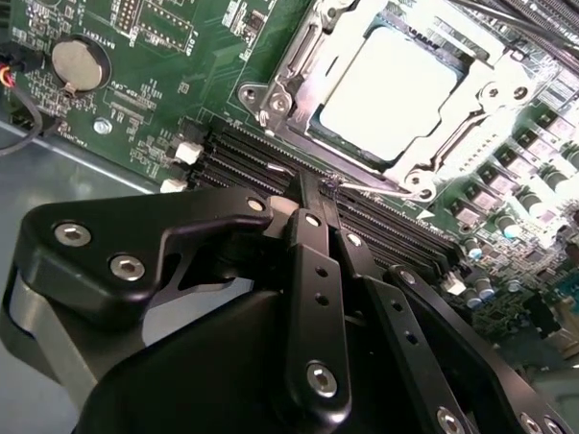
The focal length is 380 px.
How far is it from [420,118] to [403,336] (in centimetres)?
10.1

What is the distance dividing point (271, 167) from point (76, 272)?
4.71 inches

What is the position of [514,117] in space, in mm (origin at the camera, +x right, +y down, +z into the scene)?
(94, -41, 159)

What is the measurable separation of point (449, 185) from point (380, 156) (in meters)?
0.041

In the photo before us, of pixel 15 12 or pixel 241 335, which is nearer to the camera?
pixel 241 335

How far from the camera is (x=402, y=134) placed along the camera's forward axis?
15.8 cm

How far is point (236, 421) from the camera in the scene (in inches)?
2.30

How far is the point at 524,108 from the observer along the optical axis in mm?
157

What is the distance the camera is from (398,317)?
0.090 m

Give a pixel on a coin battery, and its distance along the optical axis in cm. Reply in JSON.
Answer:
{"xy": [79, 63], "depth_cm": 14.9}

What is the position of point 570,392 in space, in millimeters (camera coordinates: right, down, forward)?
(132, 82, 179)

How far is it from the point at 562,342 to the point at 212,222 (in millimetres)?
207

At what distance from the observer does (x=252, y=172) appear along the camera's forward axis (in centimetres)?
17.7

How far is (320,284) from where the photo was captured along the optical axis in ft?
0.288

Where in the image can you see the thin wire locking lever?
(384, 190)

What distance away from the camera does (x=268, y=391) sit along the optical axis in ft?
0.213

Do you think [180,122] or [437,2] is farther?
[180,122]

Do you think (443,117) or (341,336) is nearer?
(341,336)

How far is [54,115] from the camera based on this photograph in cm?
16.9
